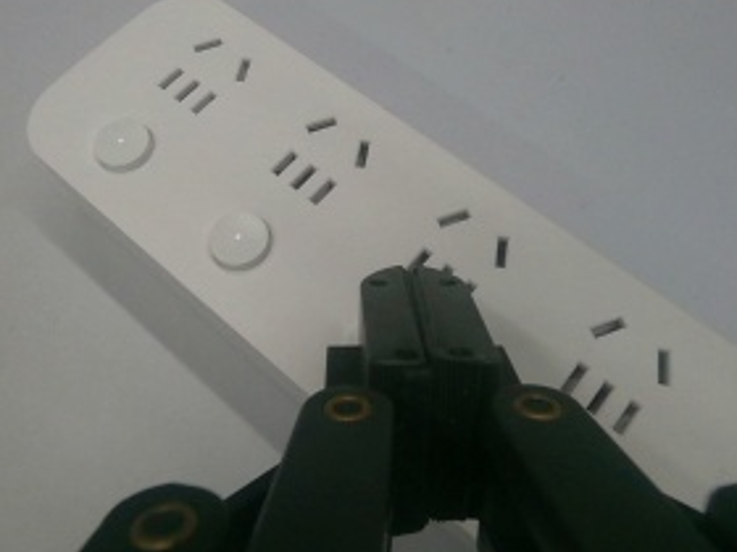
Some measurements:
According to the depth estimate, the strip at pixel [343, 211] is 14 cm from the camera.
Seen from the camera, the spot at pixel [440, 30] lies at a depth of 19 cm.
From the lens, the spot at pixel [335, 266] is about 13 cm away.
